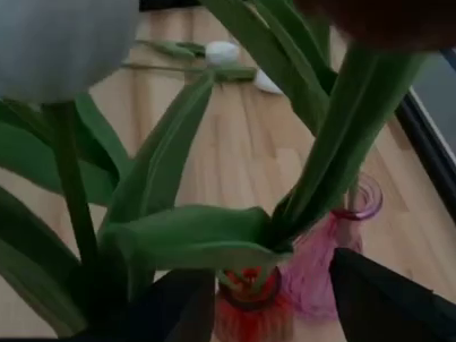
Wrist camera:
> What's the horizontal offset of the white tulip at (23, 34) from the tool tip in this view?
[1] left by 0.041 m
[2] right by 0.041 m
1
